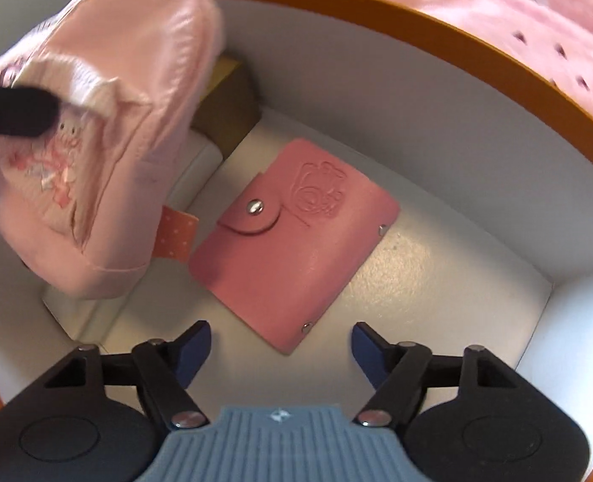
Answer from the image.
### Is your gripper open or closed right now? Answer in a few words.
It is open

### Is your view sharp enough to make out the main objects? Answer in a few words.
Yes, reasonably sharp

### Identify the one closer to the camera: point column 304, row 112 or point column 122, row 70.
Point column 122, row 70

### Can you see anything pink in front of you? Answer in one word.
Yes

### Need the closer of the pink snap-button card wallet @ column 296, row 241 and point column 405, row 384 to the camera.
Point column 405, row 384

